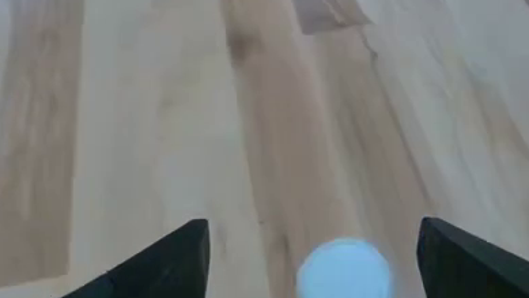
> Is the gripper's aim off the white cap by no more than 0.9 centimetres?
No.
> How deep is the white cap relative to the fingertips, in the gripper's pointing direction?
Approximately 0.8 centimetres.
